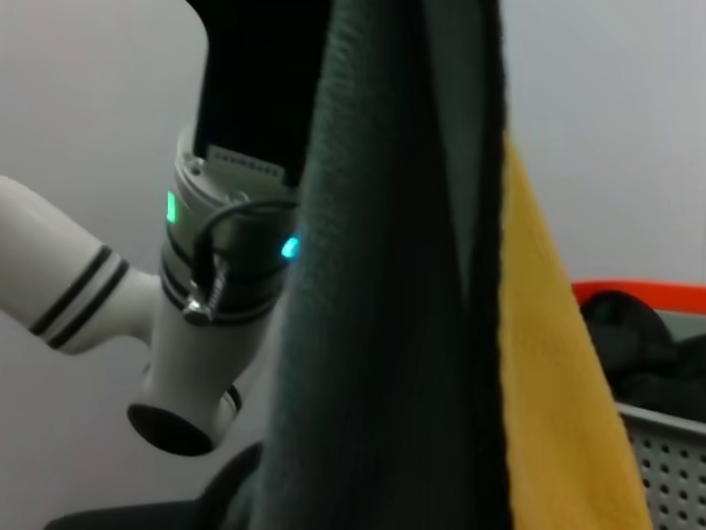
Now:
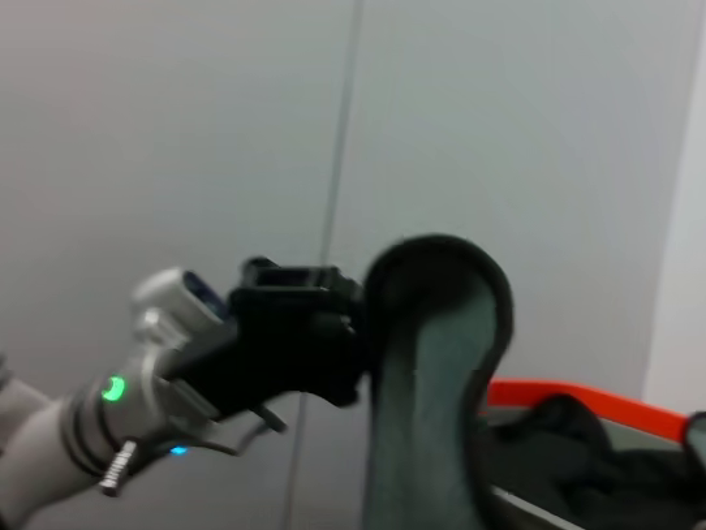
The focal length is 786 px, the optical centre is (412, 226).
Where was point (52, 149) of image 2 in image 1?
[26, 114]
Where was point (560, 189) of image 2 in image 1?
[579, 78]
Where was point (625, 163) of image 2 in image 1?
[647, 38]
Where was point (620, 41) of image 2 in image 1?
out of view
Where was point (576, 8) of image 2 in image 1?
out of view
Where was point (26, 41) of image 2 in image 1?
out of view
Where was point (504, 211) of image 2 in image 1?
[520, 111]
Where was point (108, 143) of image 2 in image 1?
[83, 100]
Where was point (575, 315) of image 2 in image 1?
[616, 212]
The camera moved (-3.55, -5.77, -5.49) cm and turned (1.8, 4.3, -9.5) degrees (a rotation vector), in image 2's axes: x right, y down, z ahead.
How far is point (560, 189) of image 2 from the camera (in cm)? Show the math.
In image 1: (579, 78)
Lens distortion: small
Without the rotation = (579, 78) rotated by (-1.8, -4.3, 9.5) degrees = (537, 129)
Parallax in y = 129 - 189 = -60 px
Pixels from centre = 129 - 226 = -97 px
Depth = (focal length * move down - pixels from centre * move ahead) / parallax = (786 * (-5.77) - (-97) * (-5.49)) / (-60) = (-4535.22 - 532.53) / (-60) = -5067.75 / (-60) = 84.5 cm
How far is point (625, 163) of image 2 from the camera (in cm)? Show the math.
In image 1: (647, 38)
Lens distortion: small
Without the rotation = (647, 38) rotated by (-1.8, -4.3, 9.5) degrees = (608, 103)
Parallax in y = 103 - 163 = -60 px
Pixels from centre = 103 - 226 = -123 px
Depth = (focal length * move down - pixels from centre * move ahead) / parallax = (786 * (-5.77) - (-123) * (-5.49)) / (-60) = (-4535.22 - 675.27) / (-60) = -5210.49 / (-60) = 86.8 cm
